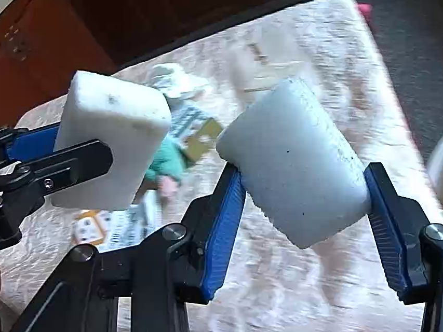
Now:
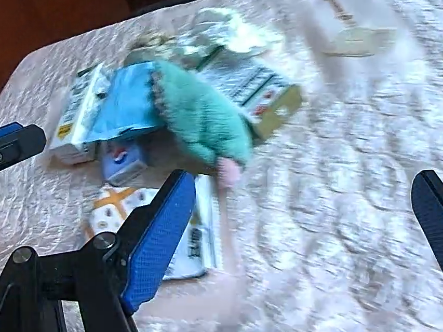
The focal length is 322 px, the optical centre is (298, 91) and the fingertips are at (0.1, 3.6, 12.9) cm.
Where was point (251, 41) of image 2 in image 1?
[184, 88]
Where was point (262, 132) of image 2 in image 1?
[192, 155]
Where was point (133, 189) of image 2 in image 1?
[105, 205]
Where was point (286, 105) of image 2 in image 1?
[207, 133]
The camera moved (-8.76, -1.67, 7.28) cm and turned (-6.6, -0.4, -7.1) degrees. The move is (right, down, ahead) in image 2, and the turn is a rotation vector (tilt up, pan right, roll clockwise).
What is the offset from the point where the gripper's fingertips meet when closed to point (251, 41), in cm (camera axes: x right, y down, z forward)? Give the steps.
Same point in image 1: (184, 88)
Lens distortion: too large to triangulate
Estimated depth ≈ 31.8 cm
Right of the camera = (x − centre x) × depth ÷ focal length = (251 − 298) × 31.8 ÷ 322 = -4.6 cm
Down from the camera = (y − centre y) × depth ÷ focal length = (41 − 91) × 31.8 ÷ 322 = -4.9 cm
Offset = (right, down, depth) − fingertips = (-4.6, -4.9, 31.8) − (0.1, 3.6, 12.9) = (-4.7, -8.5, 18.9) cm
Between the fingers? no
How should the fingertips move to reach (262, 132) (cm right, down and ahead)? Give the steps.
Same point in image 1: (192, 155)
Lens distortion: too large to triangulate
Estimated depth ≈ 25.7 cm
Right of the camera = (x − centre x) × depth ÷ focal length = (262 − 298) × 25.7 ÷ 322 = -2.9 cm
Down from the camera = (y − centre y) × depth ÷ focal length = (132 − 91) × 25.7 ÷ 322 = 3.3 cm
Offset = (right, down, depth) − fingertips = (-2.9, 3.3, 25.7) − (0.1, 3.6, 12.9) = (-3.0, -0.3, 12.8) cm
Between the fingers? no
